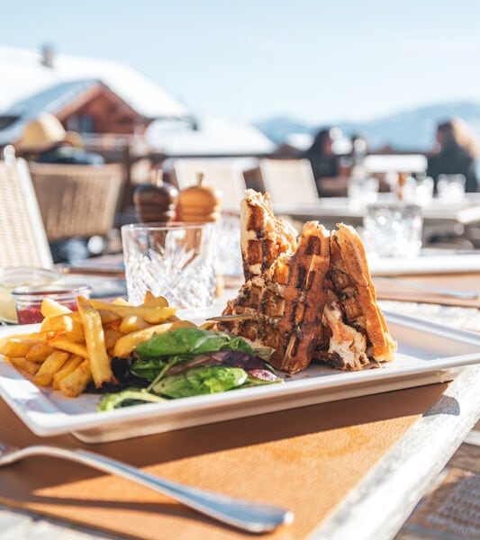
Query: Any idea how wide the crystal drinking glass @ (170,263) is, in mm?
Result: 74mm or so.
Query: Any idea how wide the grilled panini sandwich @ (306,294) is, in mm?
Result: 107mm or so.
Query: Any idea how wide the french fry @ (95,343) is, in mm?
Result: 13mm or so.
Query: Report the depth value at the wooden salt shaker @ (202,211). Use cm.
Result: The wooden salt shaker @ (202,211) sits about 129.0cm away.
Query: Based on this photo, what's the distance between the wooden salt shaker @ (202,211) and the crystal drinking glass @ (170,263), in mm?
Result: Estimated: 143mm.
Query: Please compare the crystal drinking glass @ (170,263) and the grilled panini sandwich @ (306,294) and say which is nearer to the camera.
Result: It looks like the grilled panini sandwich is nearer.
